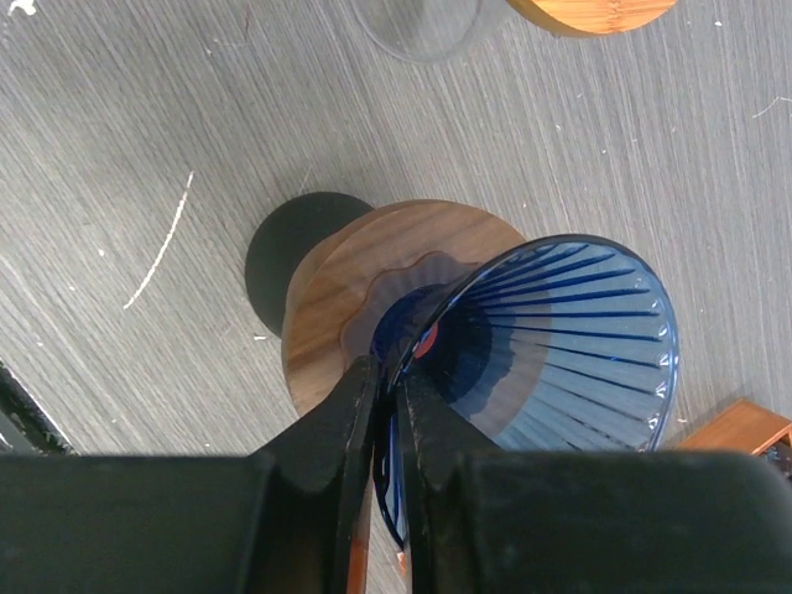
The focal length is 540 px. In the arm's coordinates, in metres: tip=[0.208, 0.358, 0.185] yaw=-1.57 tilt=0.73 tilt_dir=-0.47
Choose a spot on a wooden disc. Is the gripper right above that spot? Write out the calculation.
Wooden disc: at (384, 241)
Where the gripper would land: (355, 342)
Offset right in the image ≈ 0.010 m
Offset up in the image ≈ 0.032 m
Image right, in the arm's axes = (cos(yaw), sin(yaw)) = (cos(-1.57), sin(-1.57)) = (0.001, -1.000)
Image up, in the arm's axes = (-sin(yaw), cos(yaw)) = (1.000, 0.001)
Move = offset right × image right + offset up × image up = 0.010 × (0.001, -1.000) + 0.032 × (1.000, 0.001) = (0.032, -0.010) m
New position = tip + move = (0.208, 0.358) + (0.032, -0.010) = (0.240, 0.348) m
Distance to move = √(0.032² + (-0.010)²) = 0.034 m
Lined up (within 0.02 m)? 0.034 ≥ 0.02, so no
